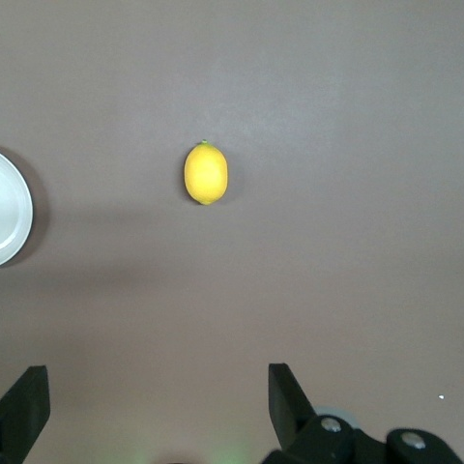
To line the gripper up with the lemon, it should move 4.5 cm right and 11.4 cm up.
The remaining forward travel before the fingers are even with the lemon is 37.1 cm.
